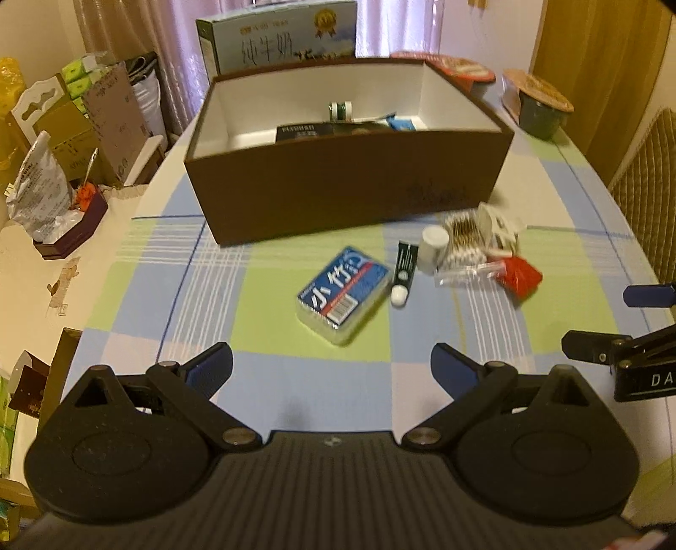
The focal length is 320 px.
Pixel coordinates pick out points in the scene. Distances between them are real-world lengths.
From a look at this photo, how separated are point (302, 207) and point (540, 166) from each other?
41.6 centimetres

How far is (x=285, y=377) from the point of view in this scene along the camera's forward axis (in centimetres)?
25.6

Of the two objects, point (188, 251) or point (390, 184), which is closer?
point (390, 184)

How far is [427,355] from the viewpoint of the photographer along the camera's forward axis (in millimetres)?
264

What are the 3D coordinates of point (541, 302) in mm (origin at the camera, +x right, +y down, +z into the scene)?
(228, 36, 288)

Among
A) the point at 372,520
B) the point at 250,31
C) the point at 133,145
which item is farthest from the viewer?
the point at 133,145

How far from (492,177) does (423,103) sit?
0.225 metres

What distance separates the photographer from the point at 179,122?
1.418 metres

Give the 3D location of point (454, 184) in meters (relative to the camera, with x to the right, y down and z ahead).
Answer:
(0.138, -0.096, 0.328)

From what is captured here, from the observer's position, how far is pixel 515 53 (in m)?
0.584

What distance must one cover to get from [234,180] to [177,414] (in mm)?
241

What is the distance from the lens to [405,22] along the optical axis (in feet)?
3.423

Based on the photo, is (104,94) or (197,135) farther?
(104,94)

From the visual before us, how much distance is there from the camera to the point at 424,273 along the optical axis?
31.6 centimetres

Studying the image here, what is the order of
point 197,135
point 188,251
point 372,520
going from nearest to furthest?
point 372,520 → point 197,135 → point 188,251

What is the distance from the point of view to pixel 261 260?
0.332m

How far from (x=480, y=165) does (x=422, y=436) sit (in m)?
0.325

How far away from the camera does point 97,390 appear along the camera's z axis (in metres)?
0.072

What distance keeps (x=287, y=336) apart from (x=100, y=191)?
987mm

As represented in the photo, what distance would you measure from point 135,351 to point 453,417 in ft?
1.003

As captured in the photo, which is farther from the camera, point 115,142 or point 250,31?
point 115,142

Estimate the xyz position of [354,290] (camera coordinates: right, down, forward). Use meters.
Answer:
(0.019, 0.018, 0.272)

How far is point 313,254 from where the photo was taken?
33.5cm
